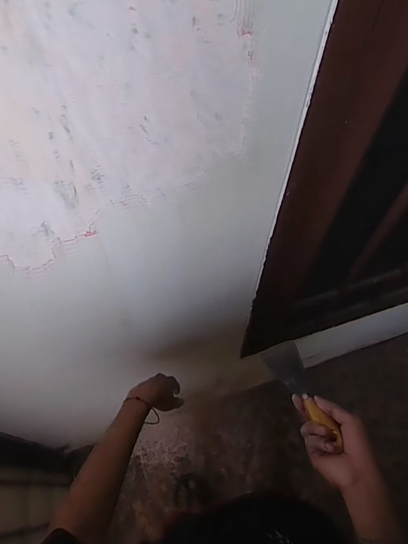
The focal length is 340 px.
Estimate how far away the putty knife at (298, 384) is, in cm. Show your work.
Edge pixels: (284, 342), (341, 451)
Actual size parallel to the image plane ≈ 19.1 cm
Size in the image = √((341 - 284)² + (451 - 342)²) = 123 px
Depth = focal length × actual size / size in the image = 340 × 19.1 / 123 = 52.8 cm
